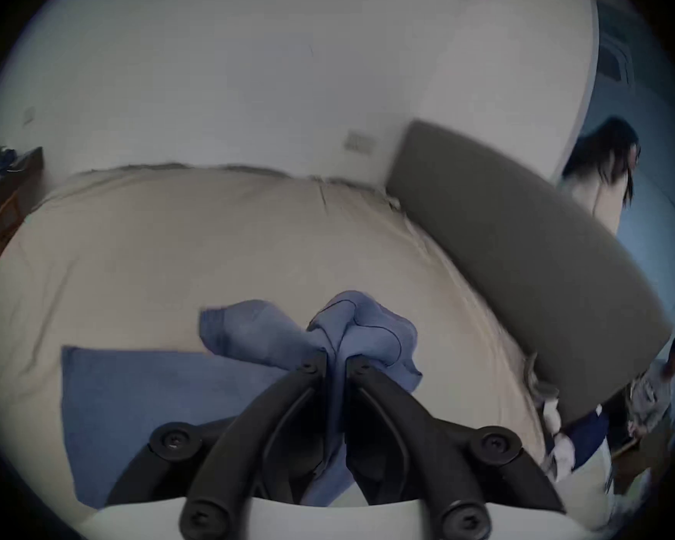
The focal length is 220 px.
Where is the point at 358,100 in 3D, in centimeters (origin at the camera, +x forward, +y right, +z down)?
(88.0, 10.4, -85.3)

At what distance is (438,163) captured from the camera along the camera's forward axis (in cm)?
85.4

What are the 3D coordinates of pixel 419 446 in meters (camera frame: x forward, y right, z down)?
(0.046, 0.023, 0.050)

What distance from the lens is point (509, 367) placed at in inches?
18.36

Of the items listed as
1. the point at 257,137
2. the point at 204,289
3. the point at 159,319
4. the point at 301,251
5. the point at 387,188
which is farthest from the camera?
the point at 387,188

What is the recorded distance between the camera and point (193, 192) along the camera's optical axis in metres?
0.67

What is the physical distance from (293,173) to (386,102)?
644mm

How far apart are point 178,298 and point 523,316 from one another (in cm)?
94.8

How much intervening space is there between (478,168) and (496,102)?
35.2 cm

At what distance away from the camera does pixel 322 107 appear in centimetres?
86.6

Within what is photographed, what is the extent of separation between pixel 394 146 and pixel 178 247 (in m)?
1.19

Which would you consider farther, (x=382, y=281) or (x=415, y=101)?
(x=415, y=101)

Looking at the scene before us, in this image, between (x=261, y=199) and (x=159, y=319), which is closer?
(x=159, y=319)

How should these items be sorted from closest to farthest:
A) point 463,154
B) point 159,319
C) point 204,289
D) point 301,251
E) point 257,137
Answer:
point 159,319
point 204,289
point 301,251
point 463,154
point 257,137

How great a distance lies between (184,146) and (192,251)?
2.354 ft

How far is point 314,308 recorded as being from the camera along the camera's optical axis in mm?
477

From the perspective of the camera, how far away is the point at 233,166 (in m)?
0.94

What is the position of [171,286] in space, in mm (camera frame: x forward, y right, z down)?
(387, -361, 39)

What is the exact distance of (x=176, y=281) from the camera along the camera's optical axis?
399mm

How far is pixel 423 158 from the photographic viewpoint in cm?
94.1

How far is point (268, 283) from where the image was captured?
1.600 feet

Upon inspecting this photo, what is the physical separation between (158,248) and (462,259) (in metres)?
1.01
